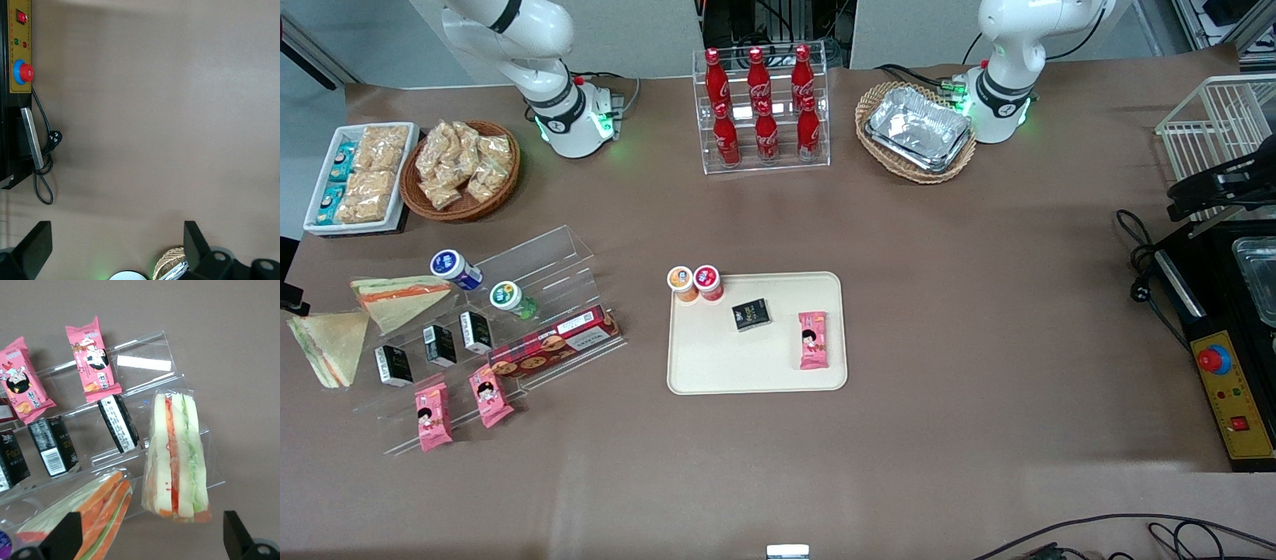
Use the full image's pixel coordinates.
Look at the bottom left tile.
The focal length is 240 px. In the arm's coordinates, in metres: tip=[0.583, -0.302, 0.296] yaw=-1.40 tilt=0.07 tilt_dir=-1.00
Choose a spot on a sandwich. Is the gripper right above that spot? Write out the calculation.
Sandwich: pixel (176, 459)
Going straight down, the gripper lands at: (154, 485)
Offset right in the picture ≈ 0.020 m
Offset up in the picture ≈ 0.019 m
Picture right, in the arm's axes = (cos(yaw), sin(yaw)) = (cos(-1.40), sin(-1.40)) = (0.170, -0.985)
Picture up, in the arm's axes = (-sin(yaw), cos(yaw)) = (0.985, 0.170)
Move = offset right × picture right + offset up × picture up = 0.020 × (0.170, -0.985) + 0.019 × (0.985, 0.170) = (0.022, -0.016) m
Target = tip + move = (0.583, -0.302) + (0.022, -0.016) = (0.605, -0.318) m
Length of the move = √(0.022² + (-0.016)²) = 0.027 m
Lined up (within 0.02 m)? 0.027 ≥ 0.02, so no
